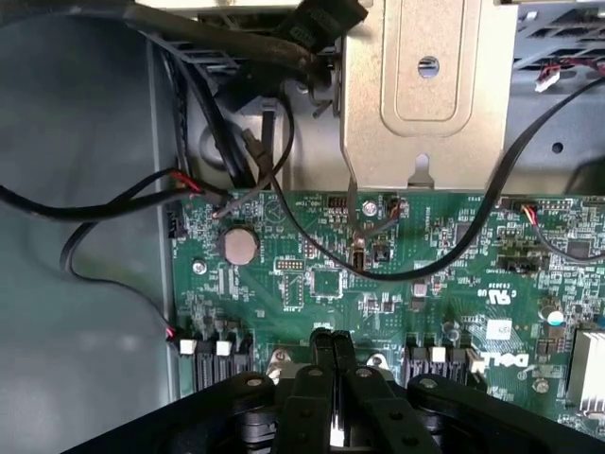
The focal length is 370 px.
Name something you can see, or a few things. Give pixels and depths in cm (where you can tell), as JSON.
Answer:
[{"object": "tan metal bracket", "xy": [425, 94], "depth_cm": 10.9}, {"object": "round coin battery", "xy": [238, 247], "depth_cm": 20.2}, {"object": "green motherboard", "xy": [378, 285]}]

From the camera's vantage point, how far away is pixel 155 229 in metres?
0.20

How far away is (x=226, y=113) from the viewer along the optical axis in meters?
0.21

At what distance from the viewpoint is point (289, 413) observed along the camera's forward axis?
8.2 centimetres

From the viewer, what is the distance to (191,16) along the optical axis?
0.375 ft

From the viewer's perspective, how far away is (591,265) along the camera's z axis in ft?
0.64

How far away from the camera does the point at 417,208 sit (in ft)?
0.65

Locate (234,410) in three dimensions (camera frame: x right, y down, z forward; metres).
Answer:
(-0.016, 0.044, 0.090)

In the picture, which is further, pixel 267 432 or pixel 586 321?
pixel 586 321

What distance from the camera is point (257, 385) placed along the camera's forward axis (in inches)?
3.86

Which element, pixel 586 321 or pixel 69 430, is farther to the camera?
pixel 586 321

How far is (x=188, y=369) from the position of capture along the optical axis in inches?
8.77

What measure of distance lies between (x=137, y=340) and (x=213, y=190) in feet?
0.27

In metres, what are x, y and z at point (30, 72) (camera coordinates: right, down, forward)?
(-0.084, -0.049, 0.114)

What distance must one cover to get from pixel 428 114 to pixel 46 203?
12.4cm

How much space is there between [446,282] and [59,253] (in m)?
0.18

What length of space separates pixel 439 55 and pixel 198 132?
146mm
